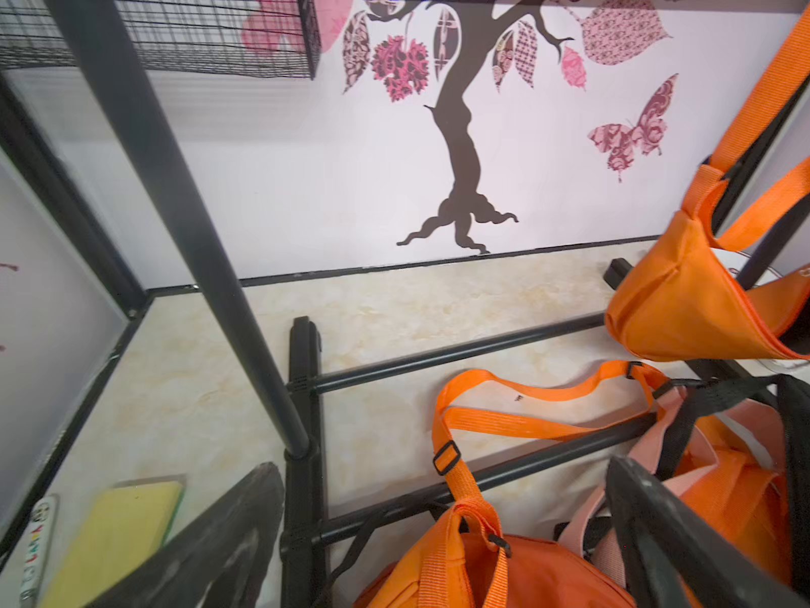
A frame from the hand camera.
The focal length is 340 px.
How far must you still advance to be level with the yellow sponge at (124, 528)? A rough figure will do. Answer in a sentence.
The axial distance from the jaws to the yellow sponge at (124, 528) is 13 cm.
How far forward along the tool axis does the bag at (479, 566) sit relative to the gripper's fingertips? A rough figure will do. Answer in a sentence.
Moving straight along its axis, the tool tip reaches the level of the bag at (479, 566) after 8 cm.
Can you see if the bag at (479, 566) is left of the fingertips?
No.
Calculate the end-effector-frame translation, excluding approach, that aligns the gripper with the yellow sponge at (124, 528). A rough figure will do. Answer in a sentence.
Centering the claw on the yellow sponge at (124, 528) means moving it 29 cm to the left and 24 cm down.
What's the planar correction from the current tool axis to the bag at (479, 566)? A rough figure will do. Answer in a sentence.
To center the bag at (479, 566) on the tool axis, the gripper moves 3 cm to the right and 20 cm down.
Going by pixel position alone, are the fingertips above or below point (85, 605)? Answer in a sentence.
In the photo, the fingertips are above point (85, 605).
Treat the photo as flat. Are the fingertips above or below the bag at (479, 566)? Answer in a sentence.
The fingertips appear above the bag at (479, 566) in the photo.
